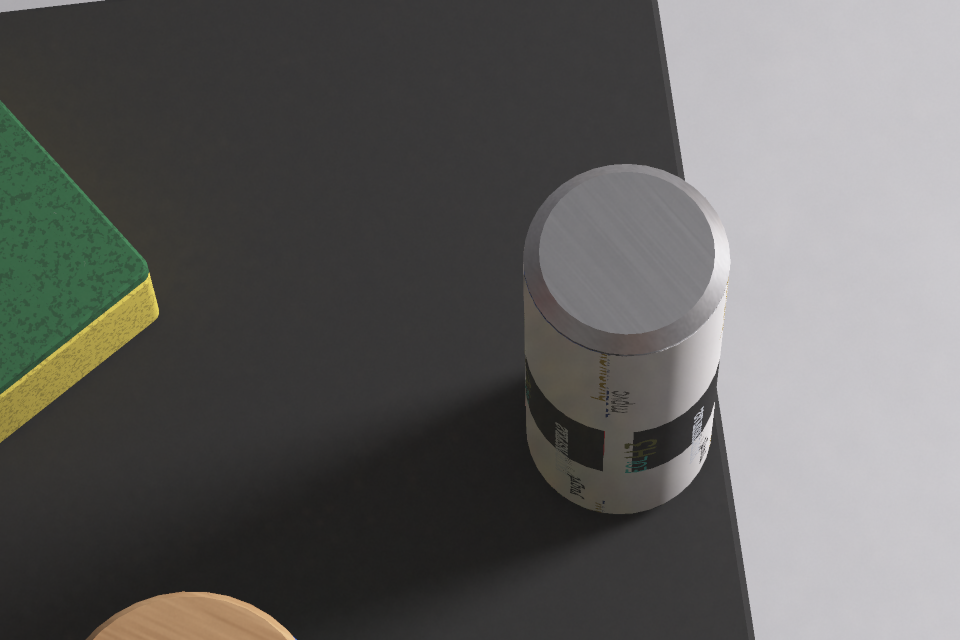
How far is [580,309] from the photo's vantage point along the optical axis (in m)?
0.973

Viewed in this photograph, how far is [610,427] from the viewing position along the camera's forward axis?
1.023 meters

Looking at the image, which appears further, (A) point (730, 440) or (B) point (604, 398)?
(A) point (730, 440)

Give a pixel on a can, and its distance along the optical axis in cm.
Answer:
[623, 336], 97.1 cm

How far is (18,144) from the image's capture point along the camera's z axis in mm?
1099

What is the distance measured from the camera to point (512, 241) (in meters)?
1.126

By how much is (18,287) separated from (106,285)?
2.5 cm

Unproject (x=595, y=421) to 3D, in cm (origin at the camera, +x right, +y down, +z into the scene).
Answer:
(3.1, 2.7, 102.1)

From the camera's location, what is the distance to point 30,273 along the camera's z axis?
1084 millimetres

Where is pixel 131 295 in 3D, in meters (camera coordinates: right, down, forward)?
(-0.099, -0.007, 1.090)

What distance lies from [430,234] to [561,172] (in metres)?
0.043

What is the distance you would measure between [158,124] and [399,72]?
0.074m

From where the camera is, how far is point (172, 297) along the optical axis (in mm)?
1121

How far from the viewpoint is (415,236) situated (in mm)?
1127

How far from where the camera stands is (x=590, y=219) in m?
0.982

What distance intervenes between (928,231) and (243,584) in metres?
0.931

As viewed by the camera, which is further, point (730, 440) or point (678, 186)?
point (730, 440)
